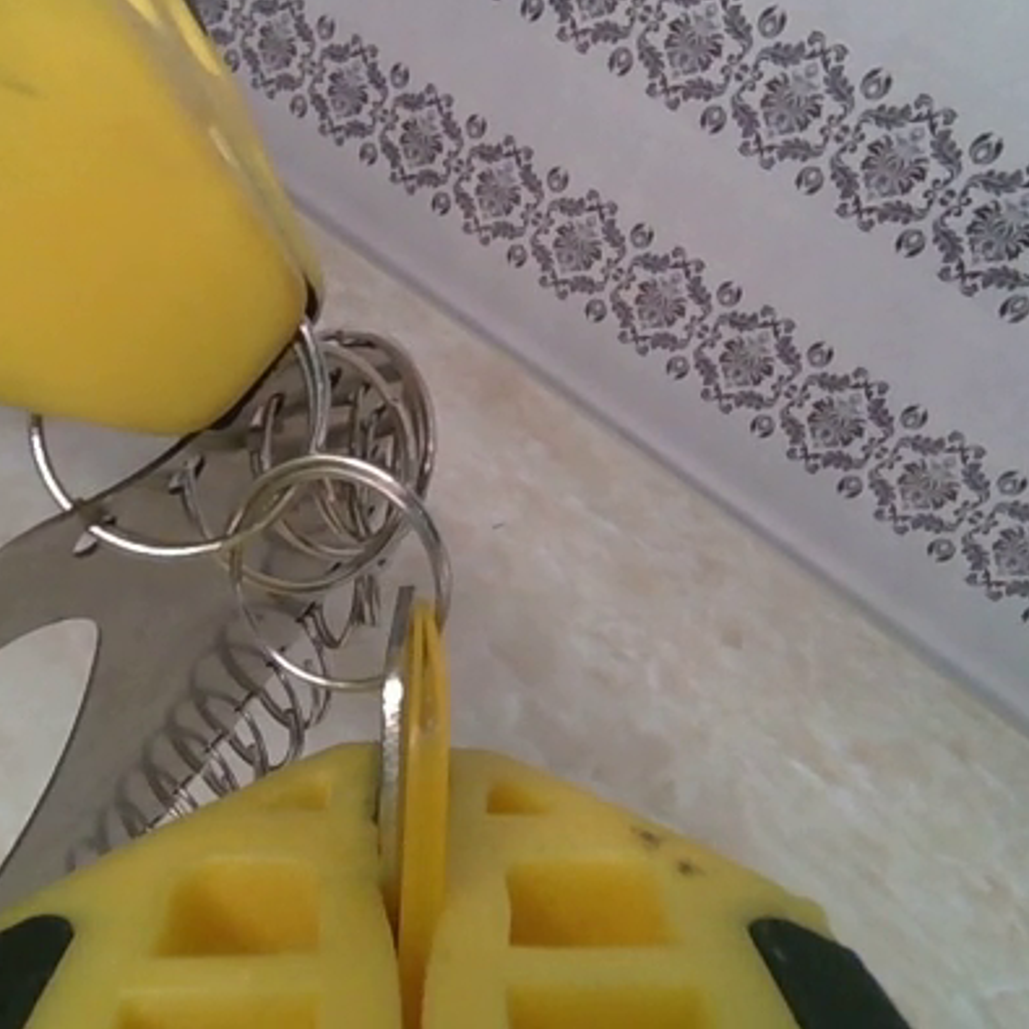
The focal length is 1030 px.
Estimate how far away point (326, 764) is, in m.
0.086
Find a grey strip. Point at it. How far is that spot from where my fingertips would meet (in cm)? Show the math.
Where the fingertips would meet: pixel (416, 804), depth ≈ 9.3 cm
Grey strip: pixel (1001, 230), depth ≈ 49.6 cm
Ahead = object depth − fingertip depth = 49.6 − 9.3 = 40.3 cm
Right of the fingertips ≈ 28.8 cm
Down from the fingertips ≈ -12.7 cm
Straight-line distance = √(ahead² + right² + down²) = √(40.3² + 28.8² + (-12.7)²) = 51.1 cm
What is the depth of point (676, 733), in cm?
46.1
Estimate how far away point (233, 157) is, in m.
0.075
